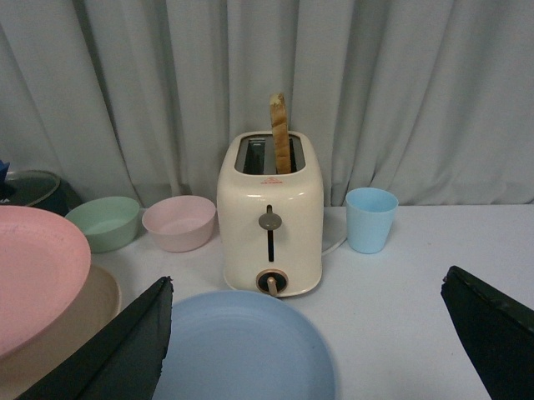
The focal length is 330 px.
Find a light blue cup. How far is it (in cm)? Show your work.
Pixel: (371, 218)
Edges: (372, 187), (372, 253)
Apparent span = 253 - 187 = 66 px
Real span ~ 10.2 cm
Depth = focal length * real span / apparent span = 330 * 10.2 / 66 = 51.0 cm
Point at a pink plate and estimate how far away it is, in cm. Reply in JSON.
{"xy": [33, 267], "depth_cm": 36.3}
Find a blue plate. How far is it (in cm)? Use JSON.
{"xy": [243, 351], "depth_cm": 36.3}
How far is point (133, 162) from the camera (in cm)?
57.6
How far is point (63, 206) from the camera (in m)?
0.55
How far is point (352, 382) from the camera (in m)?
0.34
